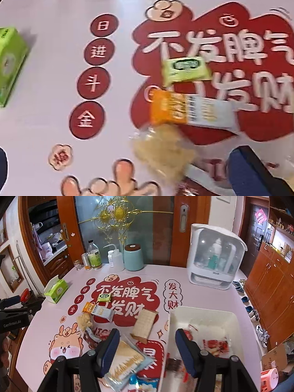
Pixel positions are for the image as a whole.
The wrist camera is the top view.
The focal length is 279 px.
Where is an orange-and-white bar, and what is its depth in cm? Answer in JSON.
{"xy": [187, 110], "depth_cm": 33.2}
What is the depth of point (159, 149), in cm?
31.9
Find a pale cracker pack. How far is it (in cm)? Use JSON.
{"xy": [161, 155], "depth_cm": 31.4}
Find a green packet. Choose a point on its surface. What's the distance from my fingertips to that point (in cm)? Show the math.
Where the fingertips would meet: pixel (113, 144), depth ≈ 13.1 cm
Green packet: pixel (182, 69), depth ≈ 40.1 cm
Ahead = object depth − fingertip depth = 40.1 − 13.1 = 27.0 cm
Right of the fingertips ≈ 10.2 cm
Down from the fingertips ≈ -3.8 cm
Straight-line distance = √(ahead² + right² + down²) = √(27.0² + 10.2² + (-3.8)²) = 29.1 cm
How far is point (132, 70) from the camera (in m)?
0.436
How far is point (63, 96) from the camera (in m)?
0.427
